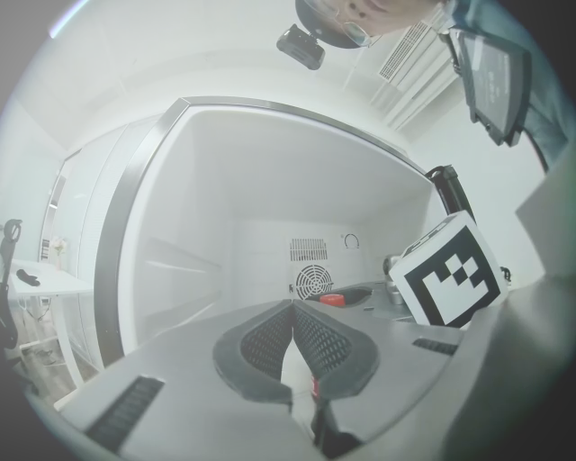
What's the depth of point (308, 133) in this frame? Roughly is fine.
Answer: roughly 0.11 m
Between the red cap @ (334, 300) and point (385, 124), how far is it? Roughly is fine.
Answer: roughly 2.24 m
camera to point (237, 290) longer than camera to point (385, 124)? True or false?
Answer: false
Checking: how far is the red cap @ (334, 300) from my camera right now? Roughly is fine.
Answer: roughly 0.15 m
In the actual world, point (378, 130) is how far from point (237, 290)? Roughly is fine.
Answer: roughly 2.00 m
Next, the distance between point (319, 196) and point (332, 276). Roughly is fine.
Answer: roughly 0.18 m
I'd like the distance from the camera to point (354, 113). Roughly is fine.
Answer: roughly 1.17 m
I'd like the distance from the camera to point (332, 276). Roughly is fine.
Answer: roughly 0.29 m
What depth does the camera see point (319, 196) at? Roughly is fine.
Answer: roughly 0.22 m
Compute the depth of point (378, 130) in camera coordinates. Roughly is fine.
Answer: roughly 1.21 m
